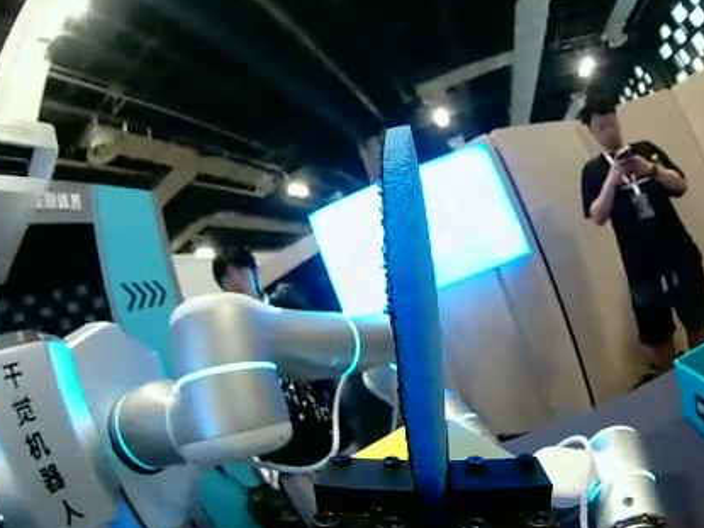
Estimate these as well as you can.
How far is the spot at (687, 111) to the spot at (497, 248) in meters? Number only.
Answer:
1.76
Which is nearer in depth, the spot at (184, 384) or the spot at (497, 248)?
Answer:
spot at (184, 384)
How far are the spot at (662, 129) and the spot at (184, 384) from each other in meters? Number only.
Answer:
2.62
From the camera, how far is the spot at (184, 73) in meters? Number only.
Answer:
3.18
